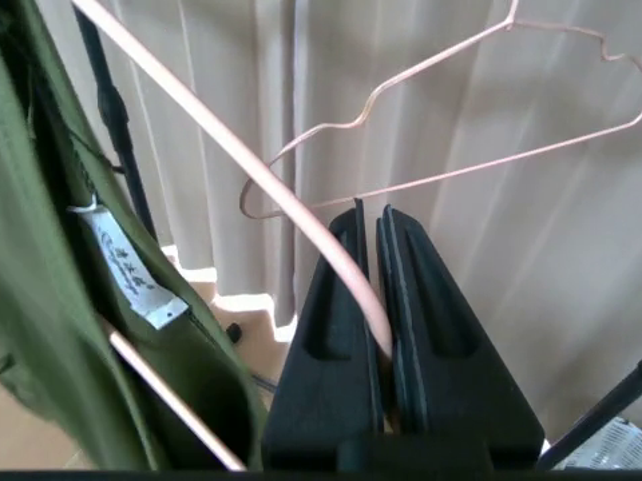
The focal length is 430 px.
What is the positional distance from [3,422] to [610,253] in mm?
1580

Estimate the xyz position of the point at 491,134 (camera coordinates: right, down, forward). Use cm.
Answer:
(24.4, -15.1, 61.2)

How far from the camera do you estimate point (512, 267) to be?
0.766m

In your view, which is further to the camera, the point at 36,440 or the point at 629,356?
the point at 36,440

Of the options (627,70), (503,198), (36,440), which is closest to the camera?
(627,70)

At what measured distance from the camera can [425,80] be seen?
0.596 meters

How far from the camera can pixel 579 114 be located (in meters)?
0.549

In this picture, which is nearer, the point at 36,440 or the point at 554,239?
the point at 554,239

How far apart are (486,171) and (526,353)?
0.462m

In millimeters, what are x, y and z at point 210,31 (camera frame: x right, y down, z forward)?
(-166, -318, 674)

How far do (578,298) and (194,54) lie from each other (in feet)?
2.533

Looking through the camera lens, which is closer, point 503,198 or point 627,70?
point 627,70

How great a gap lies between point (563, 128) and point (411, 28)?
0.242 meters

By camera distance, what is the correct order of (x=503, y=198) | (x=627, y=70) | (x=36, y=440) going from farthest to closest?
1. (x=36, y=440)
2. (x=503, y=198)
3. (x=627, y=70)

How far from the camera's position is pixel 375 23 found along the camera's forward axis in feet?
1.851

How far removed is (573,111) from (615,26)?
10.8cm

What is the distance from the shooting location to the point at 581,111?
0.546m

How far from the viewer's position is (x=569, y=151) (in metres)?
0.587

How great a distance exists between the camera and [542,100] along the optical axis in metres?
0.554

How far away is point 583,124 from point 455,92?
17.2 cm

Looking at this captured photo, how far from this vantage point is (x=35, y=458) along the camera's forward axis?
3.966 ft

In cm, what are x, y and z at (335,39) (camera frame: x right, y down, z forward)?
(2.1, -27.7, 60.2)

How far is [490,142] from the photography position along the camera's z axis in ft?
2.039
